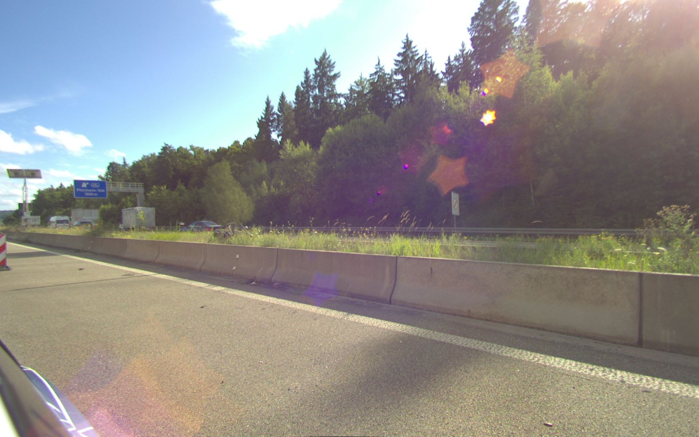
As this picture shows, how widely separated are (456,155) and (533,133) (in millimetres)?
5586

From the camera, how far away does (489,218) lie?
27.1 metres

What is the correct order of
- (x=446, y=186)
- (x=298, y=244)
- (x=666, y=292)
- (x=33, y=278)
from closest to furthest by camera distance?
(x=666, y=292) < (x=298, y=244) < (x=33, y=278) < (x=446, y=186)

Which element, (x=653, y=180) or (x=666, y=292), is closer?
(x=666, y=292)

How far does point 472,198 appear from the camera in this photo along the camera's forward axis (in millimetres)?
30356

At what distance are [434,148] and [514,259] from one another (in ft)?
74.6

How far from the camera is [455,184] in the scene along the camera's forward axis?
98.5 ft

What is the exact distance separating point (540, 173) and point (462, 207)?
242 inches

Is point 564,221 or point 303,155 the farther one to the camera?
point 303,155

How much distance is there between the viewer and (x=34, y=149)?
41.5 feet

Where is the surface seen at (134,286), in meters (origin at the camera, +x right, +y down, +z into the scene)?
(-4.99, 1.61, 8.64)

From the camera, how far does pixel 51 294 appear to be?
25.9 feet

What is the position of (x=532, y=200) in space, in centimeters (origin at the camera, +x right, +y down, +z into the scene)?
(1261, -110, 2439)

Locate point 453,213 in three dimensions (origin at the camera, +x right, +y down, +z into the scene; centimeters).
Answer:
(764, -24, 2530)

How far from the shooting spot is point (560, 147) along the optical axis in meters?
22.5

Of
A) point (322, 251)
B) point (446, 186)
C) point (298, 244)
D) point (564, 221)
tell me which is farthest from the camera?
point (446, 186)

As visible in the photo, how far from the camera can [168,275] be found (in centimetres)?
1051

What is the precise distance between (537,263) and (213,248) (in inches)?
356

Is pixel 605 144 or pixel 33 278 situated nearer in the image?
pixel 33 278

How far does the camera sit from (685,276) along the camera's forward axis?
163 inches

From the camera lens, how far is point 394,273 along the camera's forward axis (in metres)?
6.61

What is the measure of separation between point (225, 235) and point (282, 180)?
17.6 metres

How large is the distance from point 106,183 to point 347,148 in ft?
171
